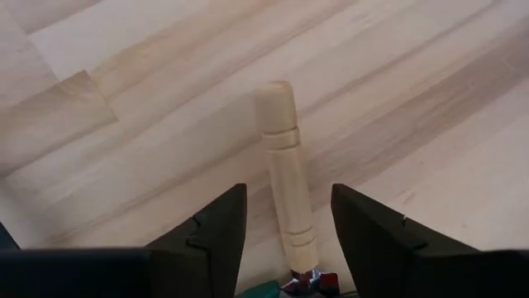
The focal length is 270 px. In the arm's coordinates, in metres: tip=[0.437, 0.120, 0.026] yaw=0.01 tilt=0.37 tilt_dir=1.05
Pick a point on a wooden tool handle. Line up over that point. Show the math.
Wooden tool handle: at (285, 178)
Going straight down, the gripper lands at: (283, 192)
Gap right in the picture: about 0.000 m
Gap up in the picture: about 0.007 m
Picture right, in the arm's axes = (cos(yaw), sin(yaw)) = (cos(0.01), sin(0.01)) = (1.000, 0.010)
Picture up, in the arm's axes = (-sin(yaw), cos(yaw)) = (-0.010, 1.000)
Move = gap right * picture right + gap up * picture up = 0.000 * (1.000, 0.010) + 0.007 * (-0.010, 1.000) = (0.000, 0.007) m
Target = tip + move = (0.437, 0.120) + (0.000, 0.007) = (0.437, 0.127) m
Distance to move = sqrt(0.000^2 + 0.007^2) = 0.007 m
Lined up already (within 0.02 m)? 0.007 < 0.02, so yes
